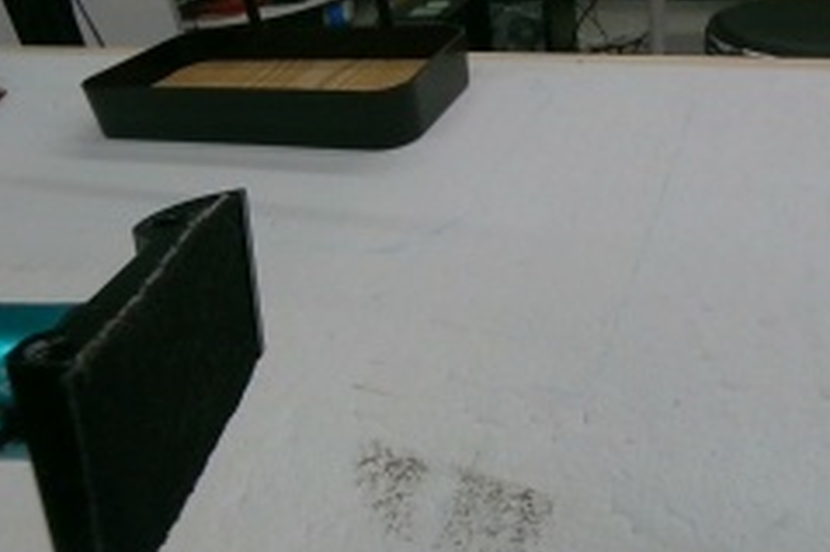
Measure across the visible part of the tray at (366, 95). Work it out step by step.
Real size ≈ 21.0 cm
Edges: (85, 86), (463, 86)
Apparent size = 463 - 85 = 378 px
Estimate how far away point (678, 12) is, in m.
2.593
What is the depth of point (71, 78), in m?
0.529
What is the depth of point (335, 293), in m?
0.257
